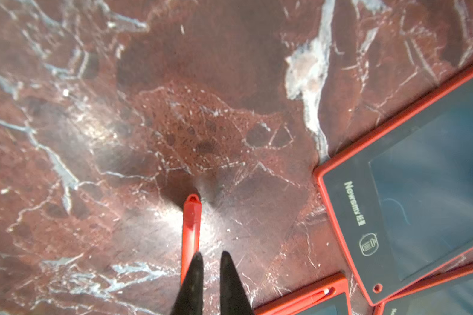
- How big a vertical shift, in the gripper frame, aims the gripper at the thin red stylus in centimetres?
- up: 2.0 cm
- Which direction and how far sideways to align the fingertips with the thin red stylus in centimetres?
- left: 0.9 cm
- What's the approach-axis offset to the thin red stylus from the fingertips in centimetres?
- 1.2 cm
